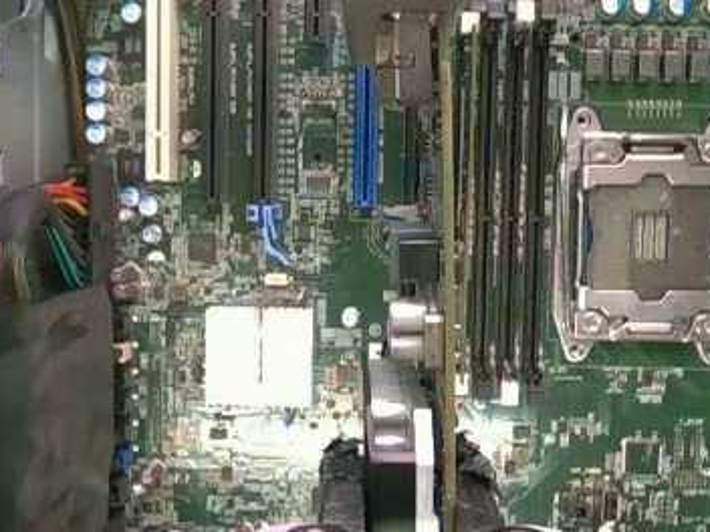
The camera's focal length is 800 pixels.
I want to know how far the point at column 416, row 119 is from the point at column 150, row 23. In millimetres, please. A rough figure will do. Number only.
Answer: 111
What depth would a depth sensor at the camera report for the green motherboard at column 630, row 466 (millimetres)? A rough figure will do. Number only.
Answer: 331
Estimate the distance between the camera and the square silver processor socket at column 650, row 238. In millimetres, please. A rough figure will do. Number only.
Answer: 318
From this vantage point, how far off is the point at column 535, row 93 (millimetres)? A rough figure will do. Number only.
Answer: 314
